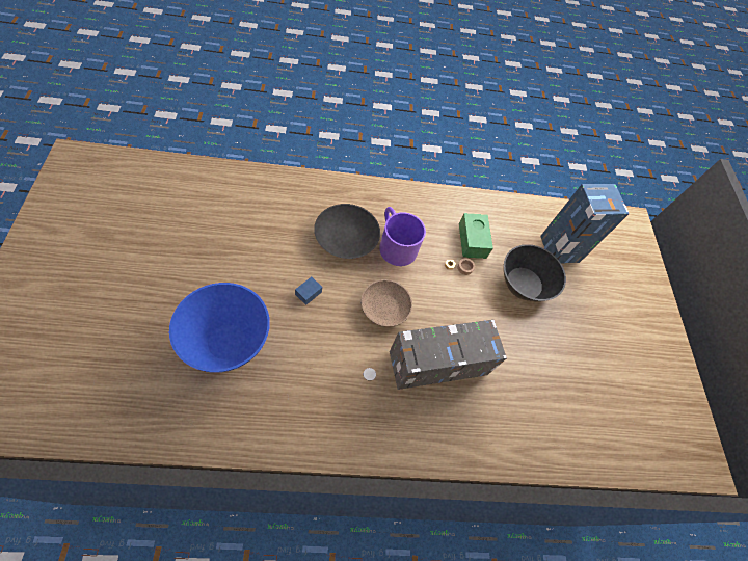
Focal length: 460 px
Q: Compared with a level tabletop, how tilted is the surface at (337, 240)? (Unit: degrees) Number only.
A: 1
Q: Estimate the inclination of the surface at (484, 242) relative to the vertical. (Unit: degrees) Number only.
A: 88
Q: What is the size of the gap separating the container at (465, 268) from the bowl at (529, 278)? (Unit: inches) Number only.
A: 2.3
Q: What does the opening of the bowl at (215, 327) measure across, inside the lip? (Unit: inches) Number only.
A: 5.9
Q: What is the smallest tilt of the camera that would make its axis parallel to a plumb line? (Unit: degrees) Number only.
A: 30
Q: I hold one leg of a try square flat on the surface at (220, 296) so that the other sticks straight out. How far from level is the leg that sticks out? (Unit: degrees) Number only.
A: 26
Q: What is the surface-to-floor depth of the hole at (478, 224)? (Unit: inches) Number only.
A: 0.2
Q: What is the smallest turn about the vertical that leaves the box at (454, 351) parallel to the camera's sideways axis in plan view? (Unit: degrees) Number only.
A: 11
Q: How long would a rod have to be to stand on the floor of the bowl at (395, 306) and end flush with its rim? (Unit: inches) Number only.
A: 0.9
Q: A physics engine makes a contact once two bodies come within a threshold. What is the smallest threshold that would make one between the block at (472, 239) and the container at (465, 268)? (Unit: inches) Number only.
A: 0.4
